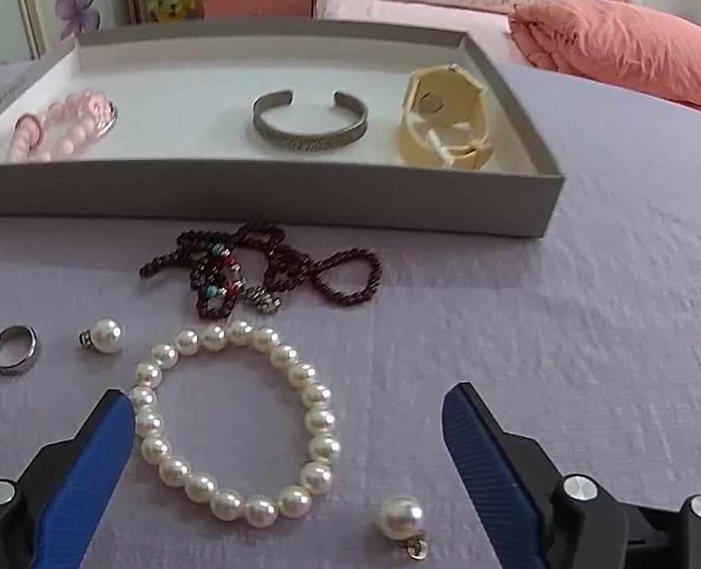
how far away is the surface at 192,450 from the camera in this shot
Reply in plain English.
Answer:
The camera's distance to the surface at 192,450 comes out to 0.13 m.
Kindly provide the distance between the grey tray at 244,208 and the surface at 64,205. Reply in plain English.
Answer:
The grey tray at 244,208 and the surface at 64,205 sit about 0.09 m from each other.
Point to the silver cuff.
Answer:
309,126
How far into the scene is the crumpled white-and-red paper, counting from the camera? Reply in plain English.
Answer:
This photo doesn't show any crumpled white-and-red paper.
